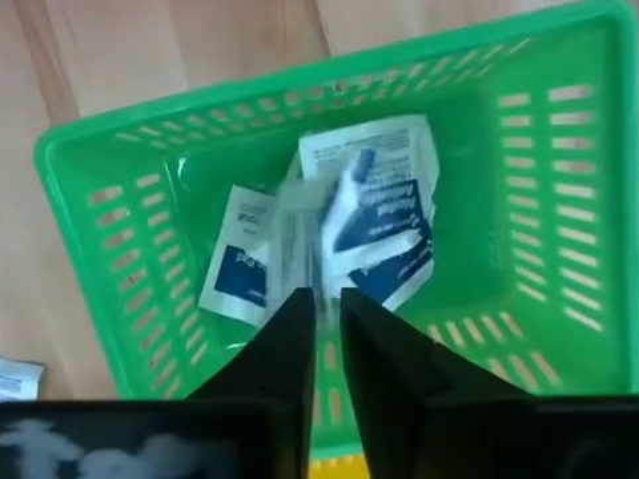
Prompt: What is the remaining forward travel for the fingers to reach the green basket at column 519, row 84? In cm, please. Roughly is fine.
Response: 5 centimetres

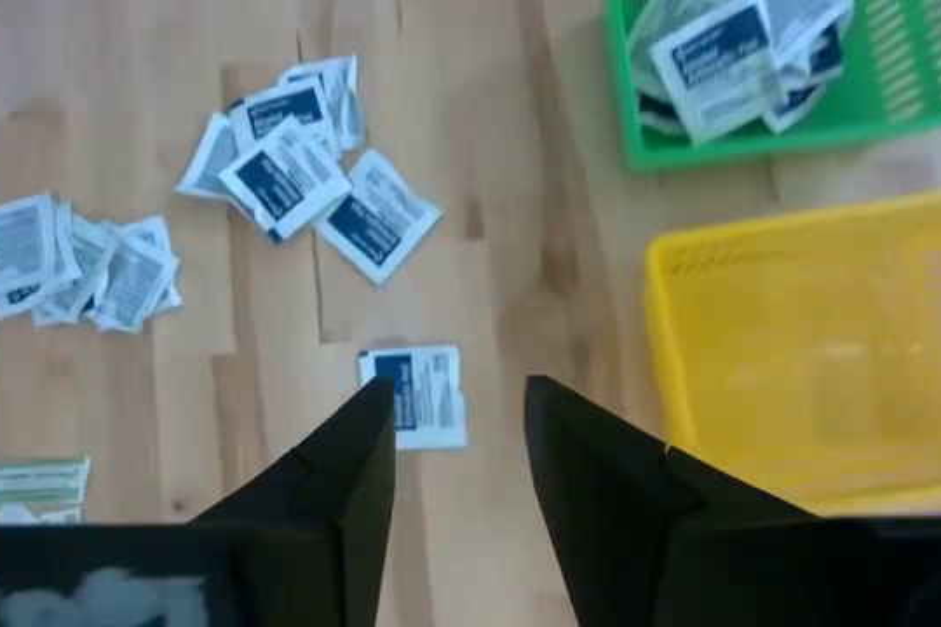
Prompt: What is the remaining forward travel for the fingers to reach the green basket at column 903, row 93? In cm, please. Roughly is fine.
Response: 19 centimetres

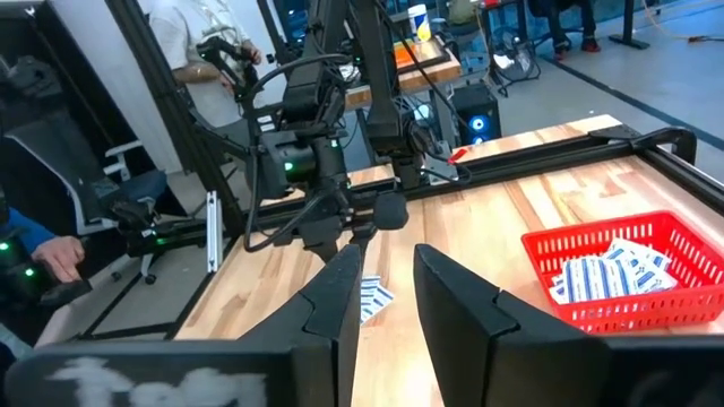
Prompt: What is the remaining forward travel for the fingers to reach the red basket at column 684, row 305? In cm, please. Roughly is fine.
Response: 17 centimetres

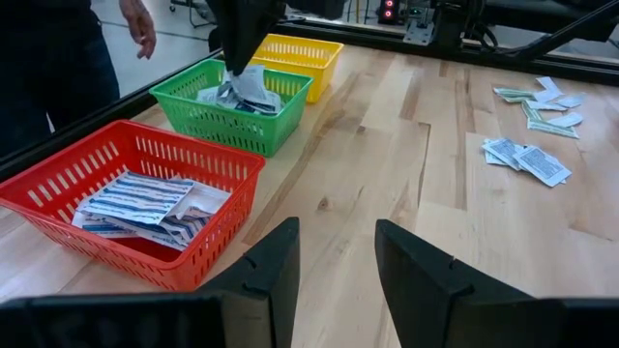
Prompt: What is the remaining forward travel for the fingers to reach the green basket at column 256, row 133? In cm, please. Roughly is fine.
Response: 22 centimetres

